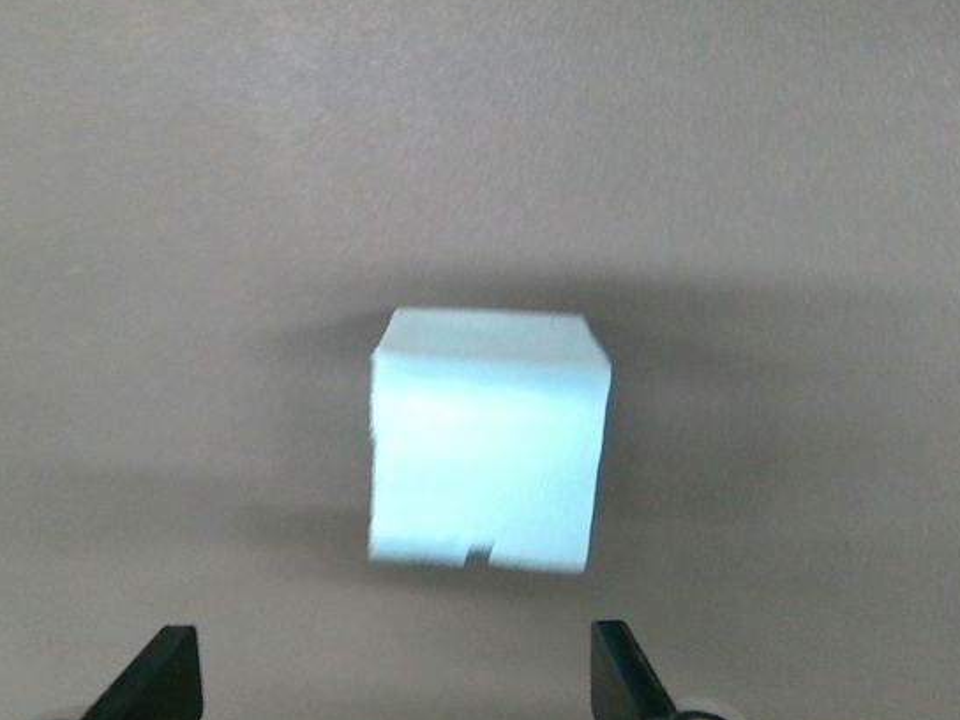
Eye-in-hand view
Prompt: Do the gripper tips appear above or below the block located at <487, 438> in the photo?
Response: below

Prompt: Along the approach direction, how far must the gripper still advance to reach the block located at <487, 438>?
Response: 0.3 inches

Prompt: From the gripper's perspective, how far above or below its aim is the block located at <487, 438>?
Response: up by 2.2 inches

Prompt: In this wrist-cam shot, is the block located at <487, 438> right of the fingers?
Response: yes

